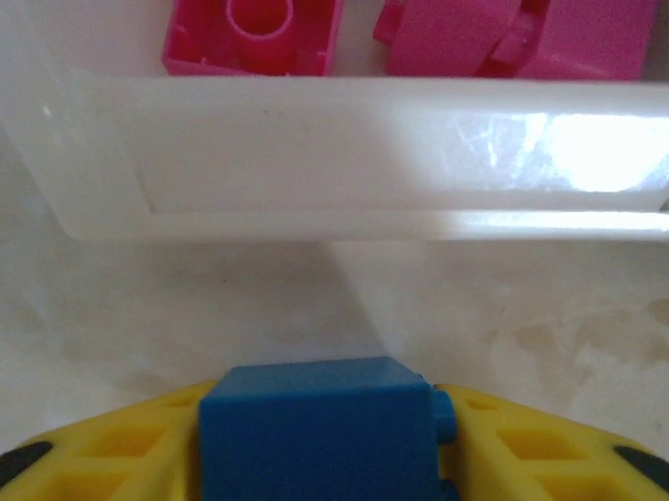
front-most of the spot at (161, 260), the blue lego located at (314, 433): The blue lego located at (314, 433).
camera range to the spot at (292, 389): 7.1 centimeters.
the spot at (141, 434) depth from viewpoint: 7.2 centimeters.
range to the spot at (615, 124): 6.2 centimeters.
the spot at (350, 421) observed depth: 6.7 centimeters.
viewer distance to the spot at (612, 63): 7.1 centimeters.
